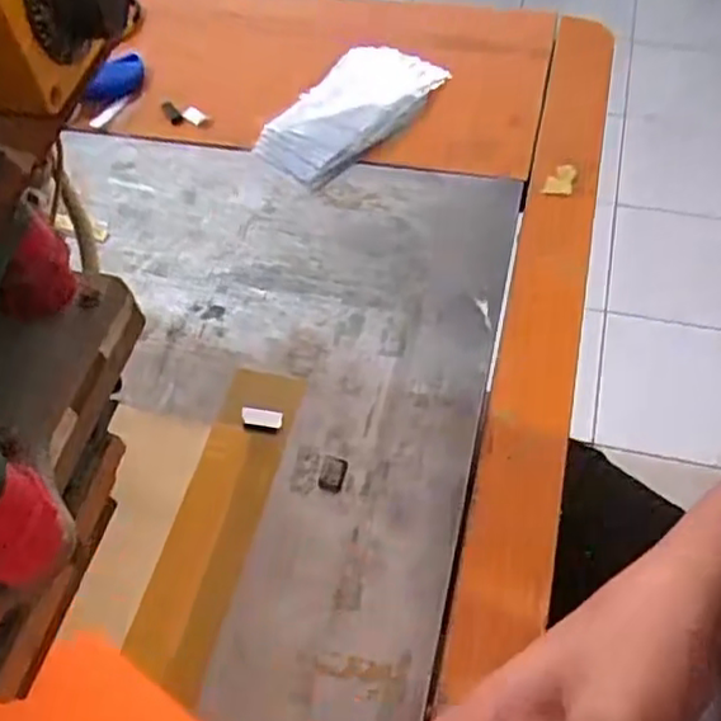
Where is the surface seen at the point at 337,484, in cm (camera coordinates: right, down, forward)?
(-1.4, 7.2, 44.3)

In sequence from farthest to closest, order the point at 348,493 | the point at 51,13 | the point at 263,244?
1. the point at 263,244
2. the point at 348,493
3. the point at 51,13

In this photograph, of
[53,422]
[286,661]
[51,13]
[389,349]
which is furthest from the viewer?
[389,349]

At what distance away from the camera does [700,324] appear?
1.602m

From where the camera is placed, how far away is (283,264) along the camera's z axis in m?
0.544

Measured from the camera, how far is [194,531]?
17.08 inches

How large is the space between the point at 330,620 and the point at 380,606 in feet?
0.088

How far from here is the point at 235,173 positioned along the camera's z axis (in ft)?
1.977

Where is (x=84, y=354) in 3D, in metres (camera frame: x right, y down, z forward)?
(-0.124, -0.003, 0.345)

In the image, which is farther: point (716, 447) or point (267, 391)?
point (716, 447)

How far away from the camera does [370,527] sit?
0.428 meters

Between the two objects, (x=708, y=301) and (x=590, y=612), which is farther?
(x=708, y=301)

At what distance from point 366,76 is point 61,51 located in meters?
0.350

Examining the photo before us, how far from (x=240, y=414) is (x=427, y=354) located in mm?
123

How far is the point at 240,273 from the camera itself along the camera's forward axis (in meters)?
0.540

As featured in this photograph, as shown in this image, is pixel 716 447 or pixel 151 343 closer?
pixel 151 343

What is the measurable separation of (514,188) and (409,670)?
0.353m

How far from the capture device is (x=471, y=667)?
382 mm

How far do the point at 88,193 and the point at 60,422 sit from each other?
1.027 feet

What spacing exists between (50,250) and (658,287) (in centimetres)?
150.3

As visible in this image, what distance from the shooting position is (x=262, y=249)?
55.7cm

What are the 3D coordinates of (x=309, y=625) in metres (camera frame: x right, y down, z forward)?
(-0.027, 0.138, 0.398)

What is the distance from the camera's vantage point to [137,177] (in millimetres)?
610
